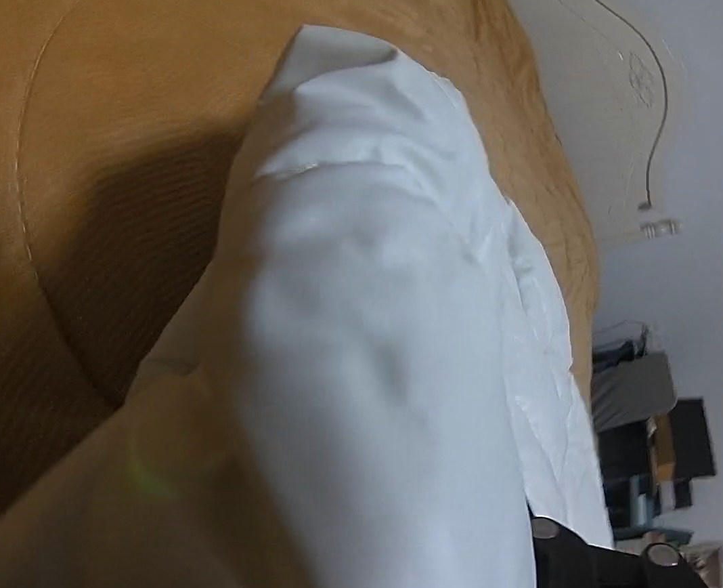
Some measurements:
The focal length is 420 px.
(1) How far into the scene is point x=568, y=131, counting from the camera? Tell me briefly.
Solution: Measured from the camera, point x=568, y=131 is 148 cm away.
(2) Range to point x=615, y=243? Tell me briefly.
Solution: The z-distance from the camera to point x=615, y=243 is 172 cm.
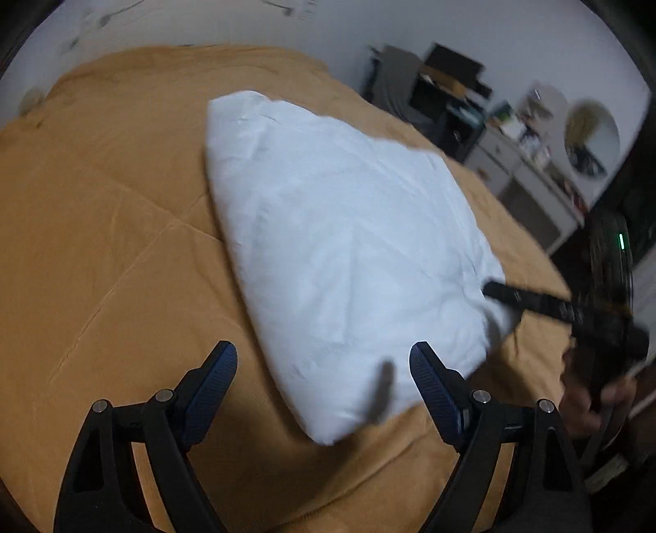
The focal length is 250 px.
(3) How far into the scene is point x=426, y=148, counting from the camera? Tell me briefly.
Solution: Measured from the camera, point x=426, y=148 is 65 cm away.
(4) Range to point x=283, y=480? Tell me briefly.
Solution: The z-distance from the camera to point x=283, y=480 is 14 cm.
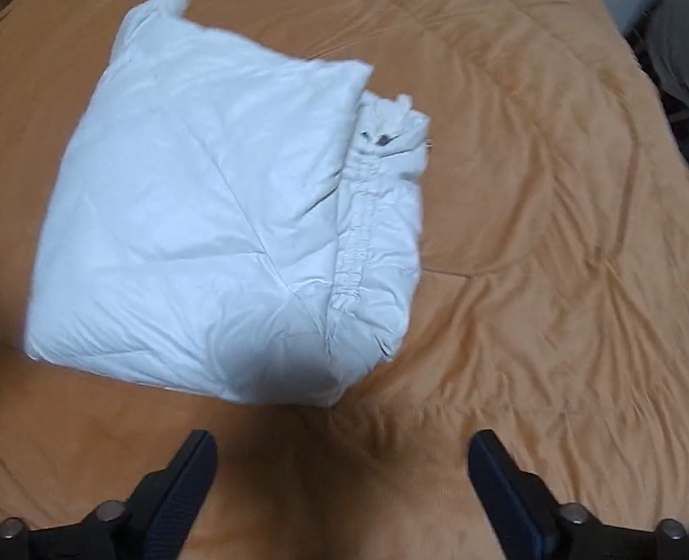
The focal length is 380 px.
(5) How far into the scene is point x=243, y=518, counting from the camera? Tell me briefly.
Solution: Measured from the camera, point x=243, y=518 is 24 cm away.
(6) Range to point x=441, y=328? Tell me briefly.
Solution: The z-distance from the camera to point x=441, y=328 is 33 cm.
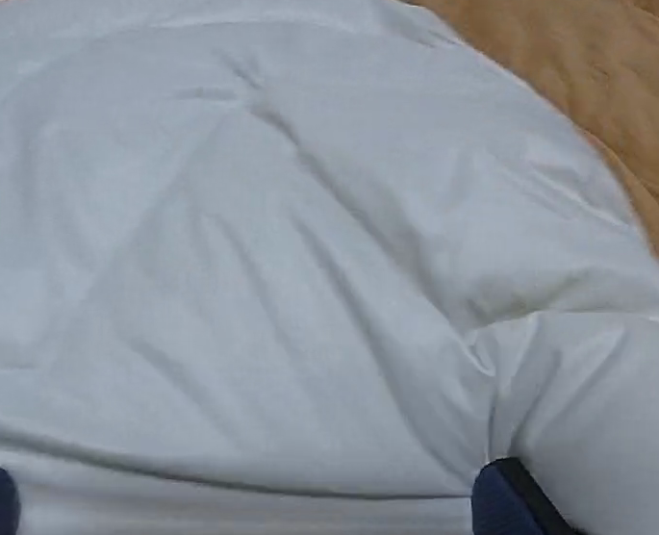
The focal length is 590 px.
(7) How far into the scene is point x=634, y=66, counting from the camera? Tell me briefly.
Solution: Measured from the camera, point x=634, y=66 is 35 cm away.
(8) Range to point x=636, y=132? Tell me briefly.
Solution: The z-distance from the camera to point x=636, y=132 is 29 cm.
